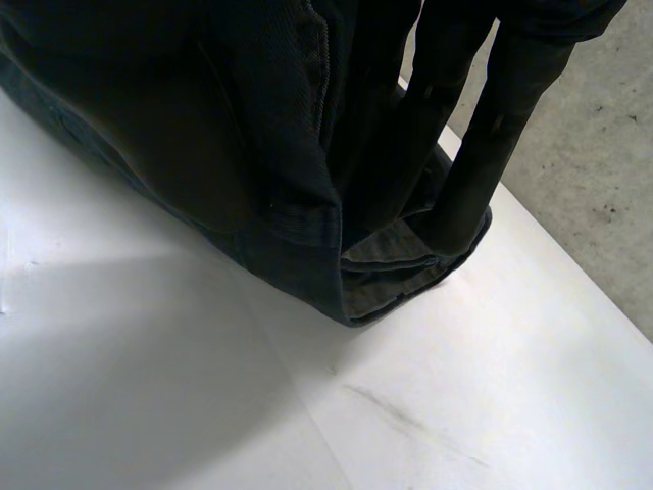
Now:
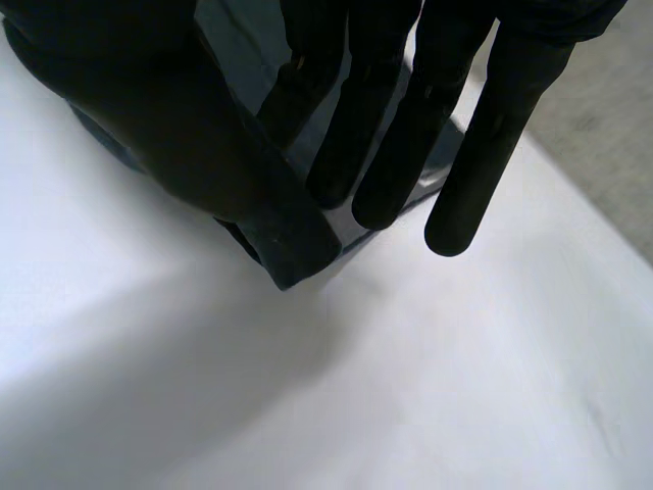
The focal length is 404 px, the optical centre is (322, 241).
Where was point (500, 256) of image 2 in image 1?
[549, 371]
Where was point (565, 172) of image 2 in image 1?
[584, 265]
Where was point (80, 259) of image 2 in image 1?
out of view
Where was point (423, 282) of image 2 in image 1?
[467, 413]
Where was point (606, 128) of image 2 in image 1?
[630, 221]
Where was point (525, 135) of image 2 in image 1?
[540, 222]
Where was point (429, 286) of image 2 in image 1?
[474, 420]
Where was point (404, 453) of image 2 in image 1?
out of view
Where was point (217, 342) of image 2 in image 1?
out of view
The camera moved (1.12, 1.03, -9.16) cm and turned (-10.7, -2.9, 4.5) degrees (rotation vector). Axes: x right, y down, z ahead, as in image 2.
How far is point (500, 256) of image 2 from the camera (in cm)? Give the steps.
In image 1: (549, 371)
Lens distortion: small
Corrected for the turn = (549, 371) rotated by (10.7, 2.9, -4.5) degrees = (574, 276)
Disparity in x = 574 - 500 = 74 px
Pixels from centre = 574 - 322 = 252 px
Depth = (focal length * move right - pixels from centre * move ahead) / disparity = (404 * 1.12 - 252 * (-9.16)) / 74 = (452.48 - (-2308.32)) / 74 = 2760.8 / 74 = 37.3 cm
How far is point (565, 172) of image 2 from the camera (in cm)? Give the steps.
In image 1: (584, 265)
Lens distortion: small
Corrected for the turn = (584, 265) rotated by (10.7, 2.9, -4.5) degrees = (615, 166)
Disparity in x = 615 - 565 = 50 px
Pixels from centre = 615 - 322 = 293 px
Depth = (focal length * move right - pixels from centre * move ahead) / disparity = (404 * 1.12 - 293 * (-9.16)) / 50 = (452.48 - (-2683.88)) / 50 = 3136.36 / 50 = 62.7 cm
